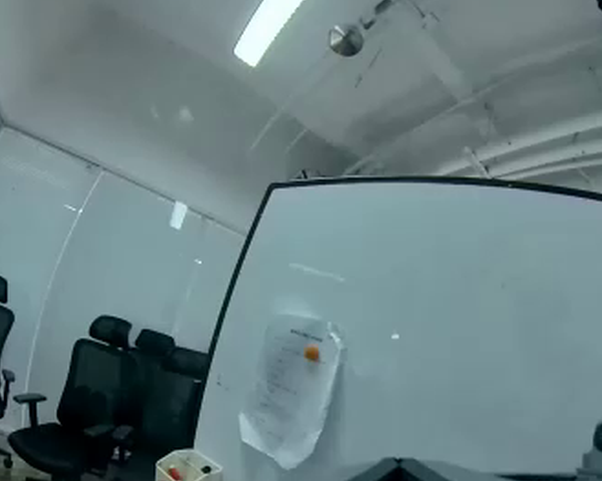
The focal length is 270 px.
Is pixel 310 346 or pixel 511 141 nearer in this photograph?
pixel 310 346

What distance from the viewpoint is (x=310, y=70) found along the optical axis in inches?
99.11

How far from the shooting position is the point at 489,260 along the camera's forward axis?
0.419 m

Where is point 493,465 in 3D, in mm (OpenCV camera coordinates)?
(263, 321, 243)

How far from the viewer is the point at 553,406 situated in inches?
9.38

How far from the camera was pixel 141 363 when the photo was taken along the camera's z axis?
173.5 centimetres

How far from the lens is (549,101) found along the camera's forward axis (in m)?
1.571

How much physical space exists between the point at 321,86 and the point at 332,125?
0.453 m

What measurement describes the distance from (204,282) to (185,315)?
1.123 feet

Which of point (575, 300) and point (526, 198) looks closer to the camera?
point (575, 300)

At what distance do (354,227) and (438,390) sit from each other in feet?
1.261

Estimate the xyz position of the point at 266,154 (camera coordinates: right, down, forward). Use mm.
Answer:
(-388, -924, 3172)

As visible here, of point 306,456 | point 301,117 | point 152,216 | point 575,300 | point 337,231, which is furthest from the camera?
point 301,117

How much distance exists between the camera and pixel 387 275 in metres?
0.513

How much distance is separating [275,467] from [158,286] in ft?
7.813

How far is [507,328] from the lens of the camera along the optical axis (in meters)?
0.341

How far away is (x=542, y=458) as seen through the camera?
20.7cm

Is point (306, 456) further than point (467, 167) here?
No

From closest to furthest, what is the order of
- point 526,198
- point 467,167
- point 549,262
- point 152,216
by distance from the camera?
point 549,262
point 526,198
point 467,167
point 152,216

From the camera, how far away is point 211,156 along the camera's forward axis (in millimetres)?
2940

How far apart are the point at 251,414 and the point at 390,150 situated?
2.901 metres

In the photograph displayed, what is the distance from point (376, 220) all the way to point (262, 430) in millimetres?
506

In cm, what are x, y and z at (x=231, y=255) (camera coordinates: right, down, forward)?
(-68.2, 13.0, 285.4)
